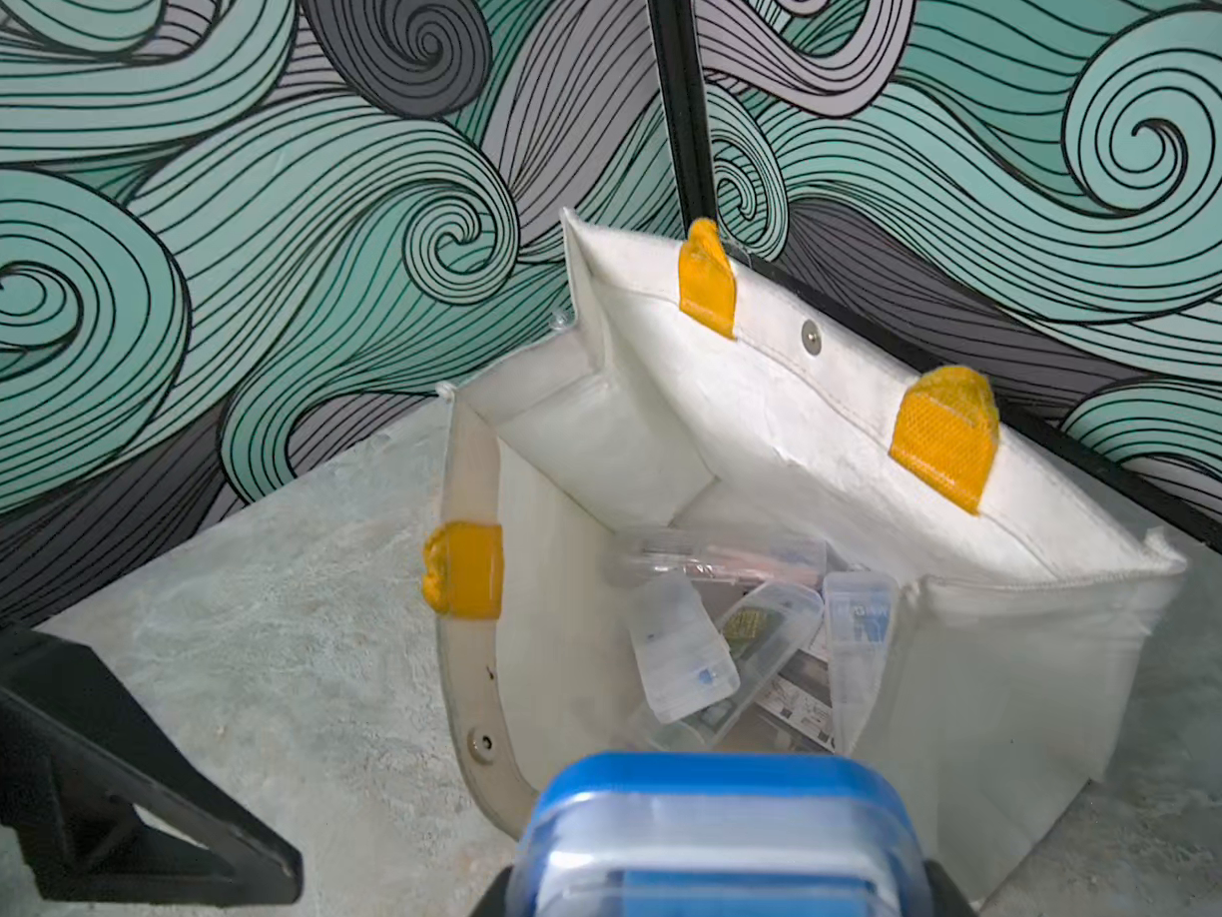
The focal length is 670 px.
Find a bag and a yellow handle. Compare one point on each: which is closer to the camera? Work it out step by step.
Bag: at (707, 409), depth ≈ 33.6 cm
Yellow handle: at (940, 438), depth ≈ 23.2 cm
Comparison: 23.2 < 33.6
Answer: yellow handle
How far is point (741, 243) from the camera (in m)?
0.732
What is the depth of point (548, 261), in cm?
69.4
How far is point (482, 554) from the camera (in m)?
0.295
